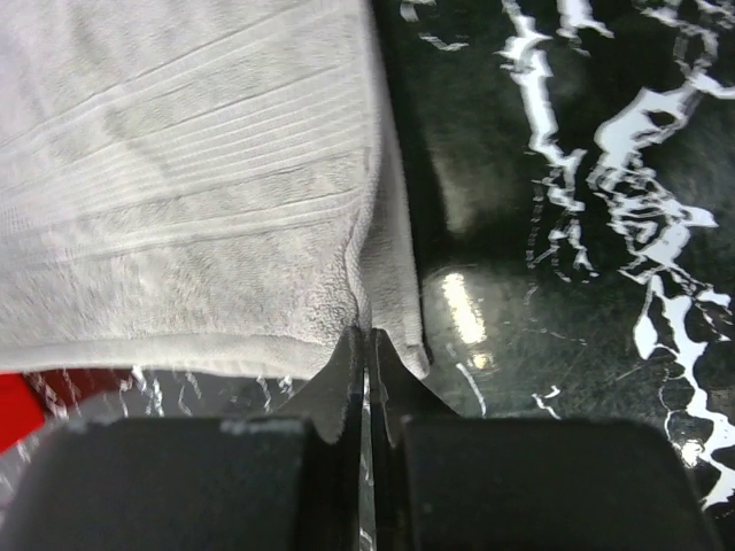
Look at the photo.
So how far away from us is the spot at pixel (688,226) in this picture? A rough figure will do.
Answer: 13 cm
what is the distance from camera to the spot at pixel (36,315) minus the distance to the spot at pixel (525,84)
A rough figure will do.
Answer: 16 cm
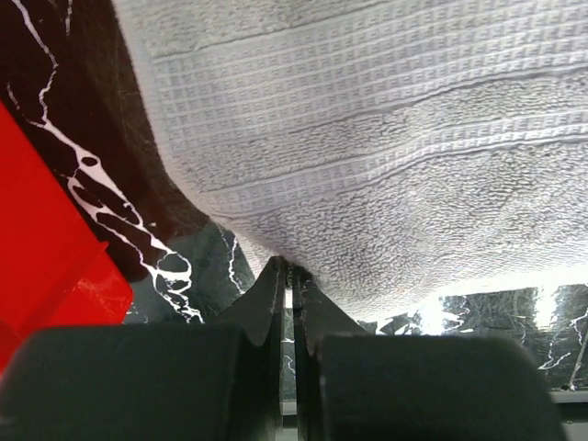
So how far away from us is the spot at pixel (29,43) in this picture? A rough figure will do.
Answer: 12 cm
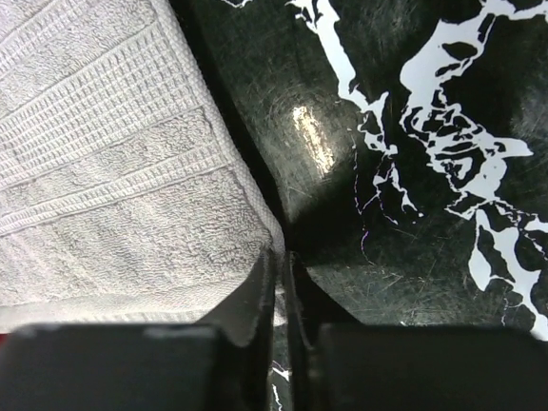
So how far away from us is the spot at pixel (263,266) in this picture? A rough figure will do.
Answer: 13 cm
